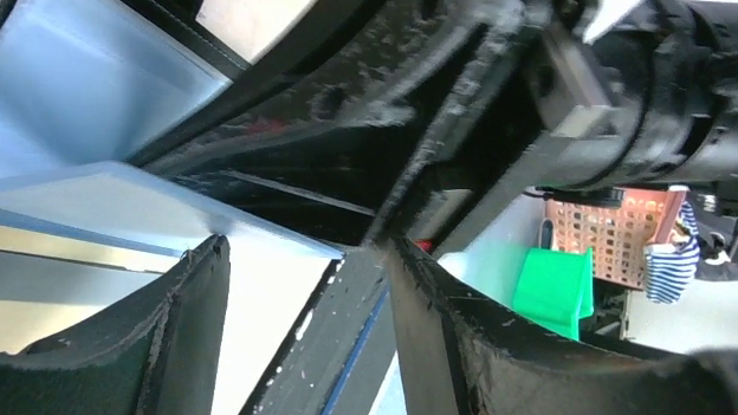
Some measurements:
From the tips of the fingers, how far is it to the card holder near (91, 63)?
8.4 centimetres
